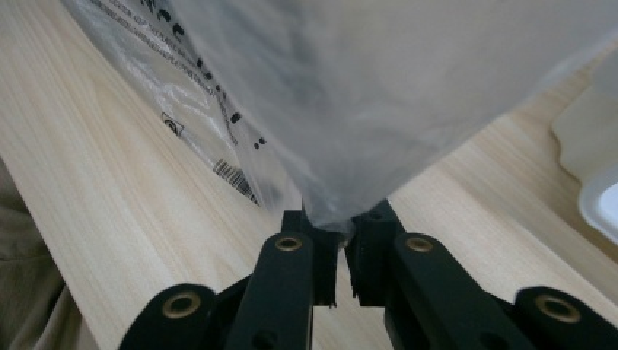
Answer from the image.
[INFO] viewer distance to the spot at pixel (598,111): 5.4 in
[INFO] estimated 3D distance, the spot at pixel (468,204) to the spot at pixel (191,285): 5.8 in
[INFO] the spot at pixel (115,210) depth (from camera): 6.7 in
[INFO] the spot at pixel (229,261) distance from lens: 6.2 in
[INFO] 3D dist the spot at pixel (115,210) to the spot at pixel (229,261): 2.8 in
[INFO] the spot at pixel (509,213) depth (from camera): 6.3 in
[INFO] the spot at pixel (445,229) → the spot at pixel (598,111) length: 3.2 in
